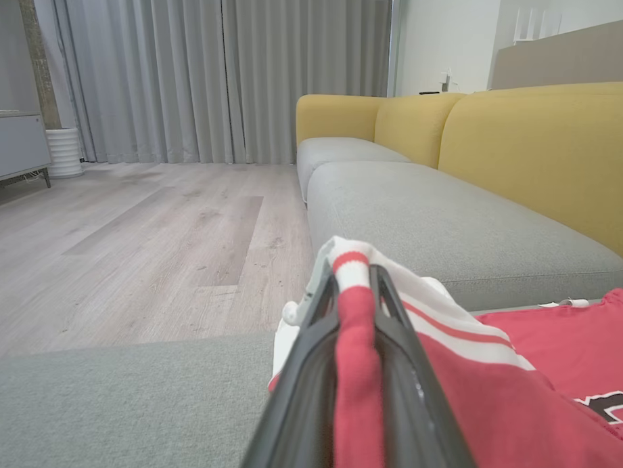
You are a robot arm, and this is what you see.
range delta pixel <240, 57> minus pixel <317, 165>: 1.7 meters
pixel <52, 29> camera depth: 3.0 meters
pixel <112, 42> or the garment at <563, 370> in front: the garment at <563, 370>
measured depth of pixel <108, 179>: 2.7 meters
